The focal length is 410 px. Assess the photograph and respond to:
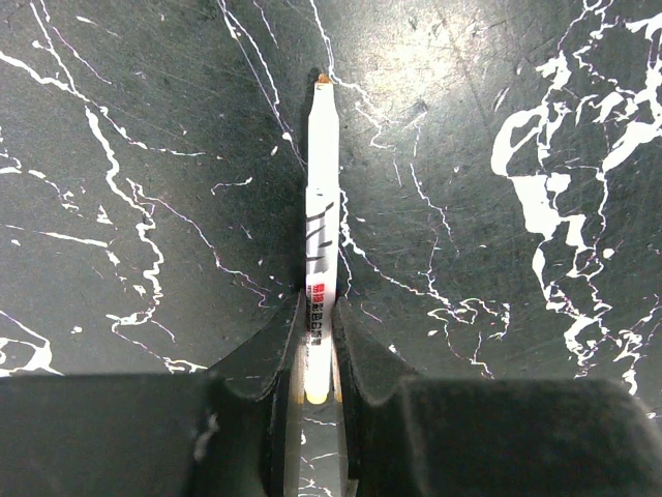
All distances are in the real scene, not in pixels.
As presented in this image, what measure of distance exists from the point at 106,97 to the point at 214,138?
1.11 inches

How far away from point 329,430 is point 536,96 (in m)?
0.169

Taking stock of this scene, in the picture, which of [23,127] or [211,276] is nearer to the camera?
[23,127]

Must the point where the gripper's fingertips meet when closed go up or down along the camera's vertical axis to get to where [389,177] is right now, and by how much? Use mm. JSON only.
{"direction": "up", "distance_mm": 41}

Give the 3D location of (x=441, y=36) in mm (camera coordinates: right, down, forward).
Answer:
(30, -54, 101)

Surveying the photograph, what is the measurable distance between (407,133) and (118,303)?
0.368 ft

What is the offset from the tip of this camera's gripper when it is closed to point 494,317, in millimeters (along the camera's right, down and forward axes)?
(72, 8, 16)

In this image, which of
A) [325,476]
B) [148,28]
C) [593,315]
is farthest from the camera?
[325,476]

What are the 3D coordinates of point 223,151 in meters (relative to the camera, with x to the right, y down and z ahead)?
(-0.028, -0.028, 0.114)

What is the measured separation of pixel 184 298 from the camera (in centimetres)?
14.3

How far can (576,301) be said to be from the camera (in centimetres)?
16.4

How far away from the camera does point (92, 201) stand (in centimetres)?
11.8

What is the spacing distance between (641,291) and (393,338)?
0.104m

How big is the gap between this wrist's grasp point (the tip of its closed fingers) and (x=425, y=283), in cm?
4.0

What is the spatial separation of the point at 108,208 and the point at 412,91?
9.4 cm

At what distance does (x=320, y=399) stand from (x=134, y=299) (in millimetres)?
83

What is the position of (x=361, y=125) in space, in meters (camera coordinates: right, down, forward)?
(0.011, -0.035, 0.113)

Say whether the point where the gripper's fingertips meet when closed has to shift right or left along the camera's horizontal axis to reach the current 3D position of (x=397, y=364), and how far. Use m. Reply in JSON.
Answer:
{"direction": "right", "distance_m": 0.017}

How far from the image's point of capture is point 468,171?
0.409ft

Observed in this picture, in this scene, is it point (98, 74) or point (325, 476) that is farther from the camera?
point (325, 476)

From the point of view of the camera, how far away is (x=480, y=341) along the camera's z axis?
17.3 centimetres

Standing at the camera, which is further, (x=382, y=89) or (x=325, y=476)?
(x=325, y=476)

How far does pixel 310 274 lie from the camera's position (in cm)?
13.7

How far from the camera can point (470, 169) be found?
4.89 inches

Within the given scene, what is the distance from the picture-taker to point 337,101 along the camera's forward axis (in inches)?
4.28

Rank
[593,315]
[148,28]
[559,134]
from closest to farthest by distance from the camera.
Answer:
[148,28]
[559,134]
[593,315]

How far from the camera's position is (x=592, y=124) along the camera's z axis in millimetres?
119
